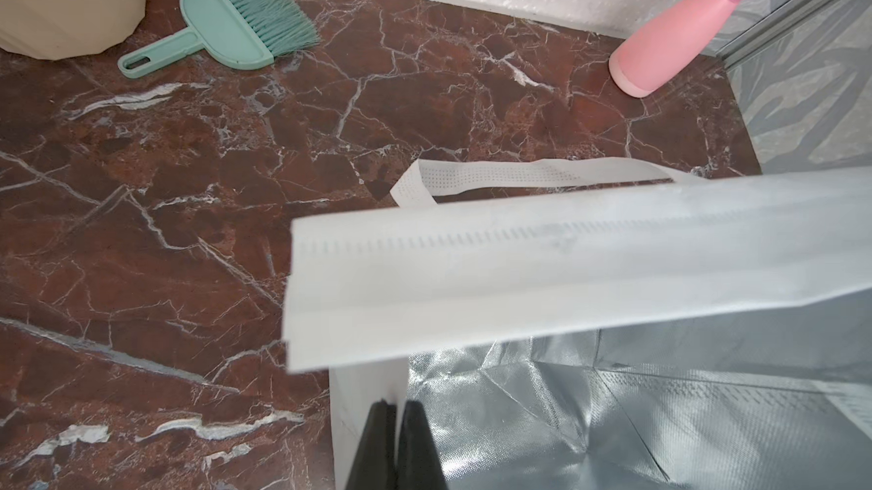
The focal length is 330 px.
how far is the teal hand brush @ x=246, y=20 off the gripper centerline, left or right, in millimetres? Positive means right.

-168

How much farther forward along the tool axis is the teal hand brush than the fingertips, in millimetres?

367

Is it an upward or downward move in the gripper's image to point at the teal hand brush?

up

